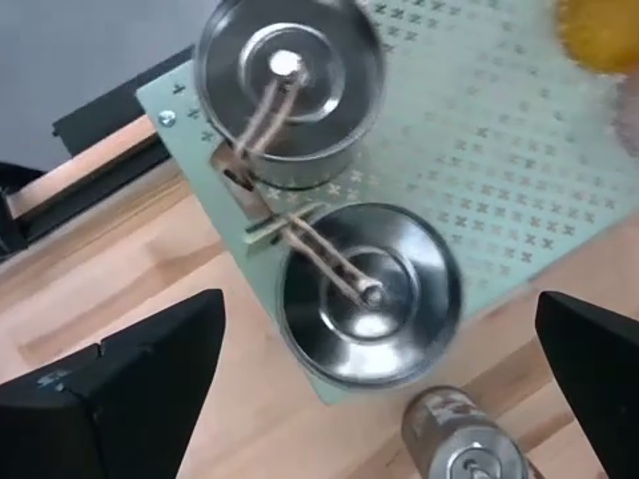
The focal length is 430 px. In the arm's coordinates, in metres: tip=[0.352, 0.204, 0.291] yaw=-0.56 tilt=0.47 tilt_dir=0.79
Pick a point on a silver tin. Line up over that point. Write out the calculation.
Silver tin: pixel (368, 347)
Spot straight below the gripper: (352, 309)
Gap right in the picture: about 0.006 m
Gap up in the picture: about -0.015 m
Picture right, in the arm's axes = (cos(yaw), sin(yaw)) = (cos(-0.56), sin(-0.56)) = (0.847, -0.531)
Picture up, in the arm's axes = (-sin(yaw), cos(yaw)) = (0.531, 0.847)
Move = gap right * picture right + gap up * picture up = 0.006 * (0.847, -0.531) + (-0.015) * (0.531, 0.847) = (-0.003, -0.016) m
Target = tip + move = (0.352, 0.204) + (-0.003, -0.016) = (0.349, 0.188) m
Length of the move = sqrt((-0.003)^2 + (-0.016)^2) = 0.016 m
Lined up before the move (within 0.02 m)? 0.016 < 0.02, so yes
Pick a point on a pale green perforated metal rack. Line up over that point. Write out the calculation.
Pale green perforated metal rack: pixel (491, 152)
Spot straight below the gripper: (352, 309)
Gap right in the picture: about 0.096 m
Gap up in the picture: about 0.091 m
Picture right, in the arm's axes = (cos(yaw), sin(yaw)) = (cos(-0.56), sin(-0.56)) = (0.847, -0.531)
Picture up, in the arm's axes = (-sin(yaw), cos(yaw)) = (0.531, 0.847)
Move = gap right * picture right + gap up * picture up = 0.096 * (0.847, -0.531) + 0.091 * (0.531, 0.847) = (0.130, 0.026) m
Target = tip + move = (0.352, 0.204) + (0.130, 0.026) = (0.482, 0.230) m
Length of the move = sqrt(0.130^2 + 0.026^2) = 0.133 m
Lined up before the move (within 0.02 m)? 0.133 >= 0.02, so no
